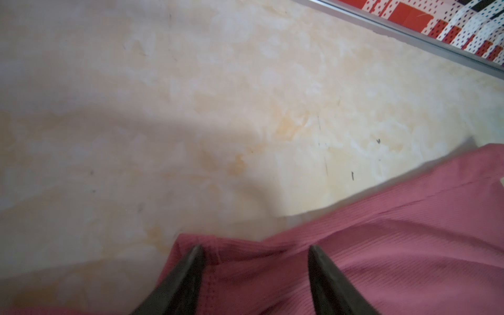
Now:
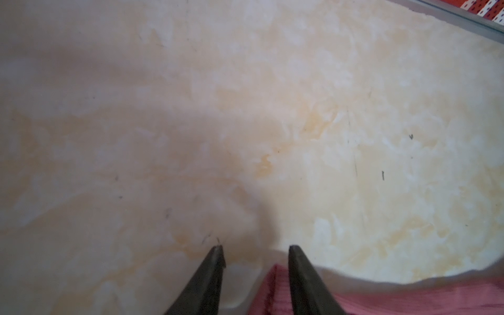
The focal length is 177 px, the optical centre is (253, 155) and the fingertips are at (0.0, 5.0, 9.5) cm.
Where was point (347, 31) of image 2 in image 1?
[317, 47]
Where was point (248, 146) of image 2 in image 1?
[223, 147]
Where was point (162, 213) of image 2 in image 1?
[135, 207]
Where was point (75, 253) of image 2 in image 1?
[41, 244]
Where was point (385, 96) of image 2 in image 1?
[353, 104]
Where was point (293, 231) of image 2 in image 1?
[265, 225]
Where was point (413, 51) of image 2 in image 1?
[378, 67]
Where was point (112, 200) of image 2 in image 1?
[86, 194]
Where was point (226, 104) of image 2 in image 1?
[203, 108]
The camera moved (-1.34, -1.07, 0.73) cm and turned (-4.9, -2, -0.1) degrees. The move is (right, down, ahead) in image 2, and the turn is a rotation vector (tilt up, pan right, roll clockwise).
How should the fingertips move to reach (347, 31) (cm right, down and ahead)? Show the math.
Same point in image 1: (317, 47)
Lens distortion: small
Without the rotation = (317, 47) rotated by (4.9, 2, 0.1) degrees = (328, 23)
Disparity in x = 328 - 347 = -19 px
Pixels from centre = 328 - 253 = 75 px
Depth = (focal length · move right - pixels from centre · move ahead) / disparity = (177 · (-1.34) - 75 · 0.73) / (-19) = (-237.18 - 54.75) / (-19) = -291.93 / (-19) = 15.4 cm
Right of the camera ≈ 8.1 cm
Down from the camera ≈ -10.2 cm
Offset = (right, down, depth) - fingertips = (8.1, -10.2, 15.4) - (0.0, 5.0, 9.5) = (8.1, -15.2, 5.9) cm
Between the fingers? no
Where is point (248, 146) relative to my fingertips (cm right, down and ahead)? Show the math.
Same point in image 1: (223, 147)
Lens distortion: small
Without the rotation = (223, 147) rotated by (4.9, 2, 0.1) degrees = (229, 132)
Disparity in x = 229 - 248 = -19 px
Pixels from centre = 229 - 253 = -24 px
Depth = (focal length · move right - pixels from centre · move ahead) / disparity = (177 · (-1.34) - (-24) · 0.73) / (-19) = (-237.18 - (-17.52)) / (-19) = -219.66 / (-19) = 11.6 cm
Right of the camera = (x - centre x) · depth / focal length = (248 - 253) · 11.6 / 177 = -0.3 cm
Down from the camera = (y - centre y) · depth / focal length = (146 - 155) · 11.6 / 177 = -0.6 cm
Offset = (right, down, depth) - fingertips = (-0.3, -0.6, 11.6) - (0.0, 5.0, 9.5) = (-0.3, -5.6, 2.1) cm
Between the fingers? no
